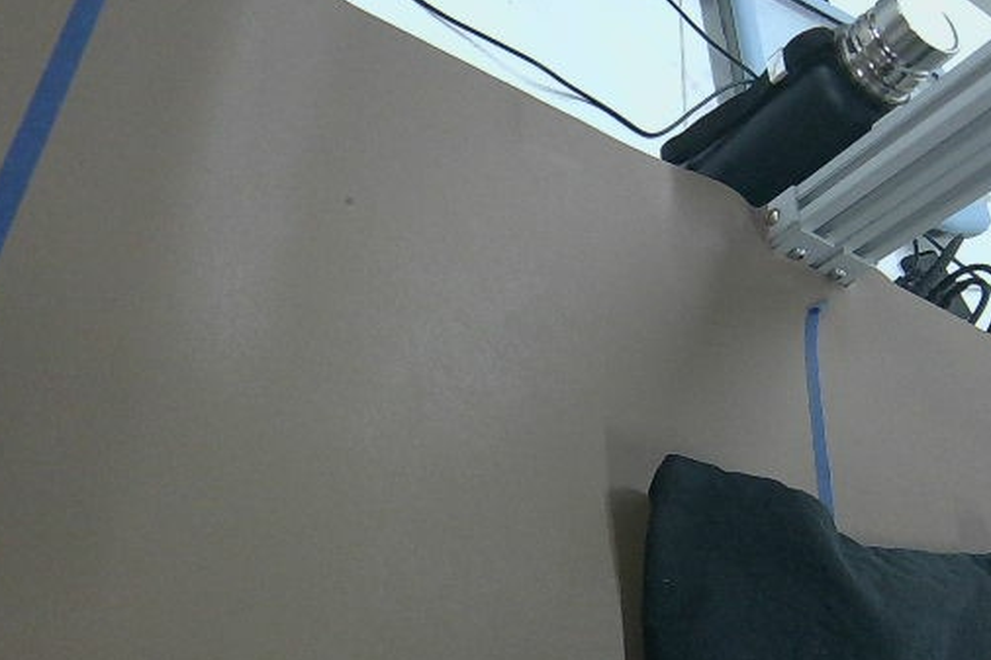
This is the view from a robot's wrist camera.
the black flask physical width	6.4 centimeters
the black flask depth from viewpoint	49.9 centimeters
